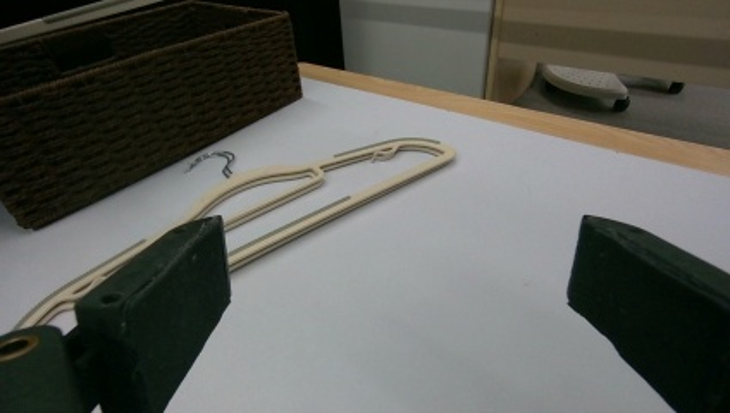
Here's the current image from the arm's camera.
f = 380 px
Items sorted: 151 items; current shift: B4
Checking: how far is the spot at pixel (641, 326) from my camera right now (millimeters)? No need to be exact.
74 mm
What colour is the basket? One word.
Brown
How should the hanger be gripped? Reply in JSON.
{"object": "hanger", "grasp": "pinch the long straight bar near its middle", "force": "gentle", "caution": "avoid catching the hook when lifting"}
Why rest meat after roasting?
Resting lets the juices settle back into the meat, so less runs out when it is carved.
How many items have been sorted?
151 items
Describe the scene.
A cream clothes hanger lies on a white surface with a wooden edge, next to a brown woven basket. Two dark green gripper fingers reach in from the left and right. Part of a wheeled object can be seen on the floor in the background.
